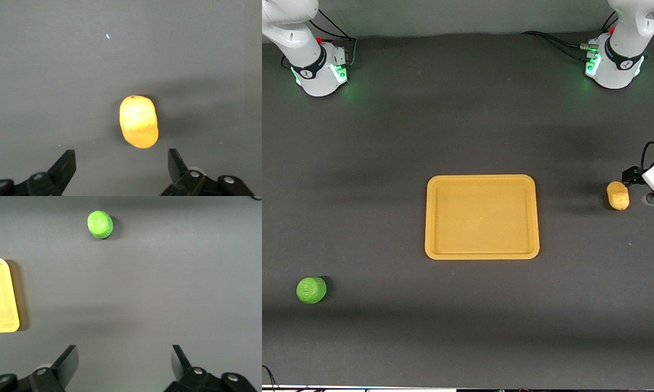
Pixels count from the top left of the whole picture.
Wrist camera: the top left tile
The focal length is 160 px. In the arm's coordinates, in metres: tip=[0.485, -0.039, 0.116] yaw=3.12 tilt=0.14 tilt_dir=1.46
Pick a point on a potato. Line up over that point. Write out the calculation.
Potato: at (138, 121)
Where the gripper would land: (126, 128)
Offset right in the picture ≈ 0.019 m
Offset up in the picture ≈ 0.013 m
Picture right, in the arm's axes = (cos(yaw), sin(yaw)) = (cos(3.12), sin(3.12)) = (-1.000, 0.022)
Picture up, in the arm's axes = (-sin(yaw), cos(yaw)) = (-0.022, -1.000)
Move = offset right × picture right + offset up × picture up = 0.019 × (-1.000, 0.022) + 0.013 × (-0.022, -1.000) = (-0.019, -0.013) m
New position = tip + move = (0.485, -0.039) + (-0.019, -0.013) = (0.466, -0.052) m
Distance to move = √((-0.019)² + (-0.013)²) = 0.023 m
Lined up before the move (within 0.02 m)? 0.023 ≥ 0.02, so no
